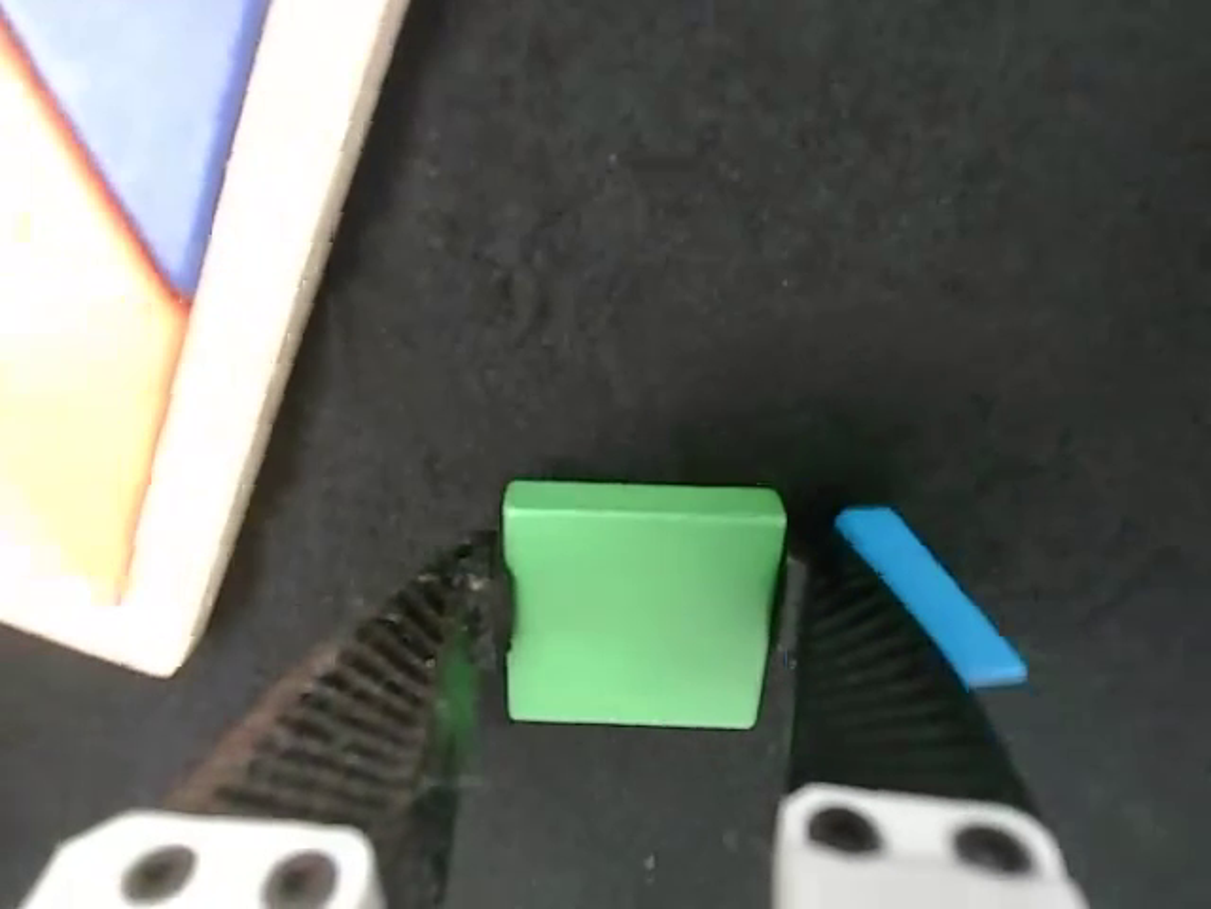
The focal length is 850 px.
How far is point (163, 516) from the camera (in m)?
0.12
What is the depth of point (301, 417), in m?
0.12
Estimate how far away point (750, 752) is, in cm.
15.0
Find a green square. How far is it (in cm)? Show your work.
Position in the image: (646, 586)
Edge pixels: (515, 600), (770, 610)
Size in the image = √((770 − 515)² + (610 − 600)²) = 255 px
True size ≈ 3.7 cm
Distance from the camera = focal length × true size / size in the image = 850 × 3.7 / 255 = 12.3 cm
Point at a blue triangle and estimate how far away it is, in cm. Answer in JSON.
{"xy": [144, 76], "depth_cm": 9.7}
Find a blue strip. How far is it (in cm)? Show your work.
Position in the image: (880, 538)
Edge pixels: (853, 508), (1005, 684)
Size in the image = √((1005 − 853)² + (684 − 508)²) = 233 px
True size ≈ 3.2 cm
Distance from the camera = focal length × true size / size in the image = 850 × 3.2 / 233 = 11.7 cm
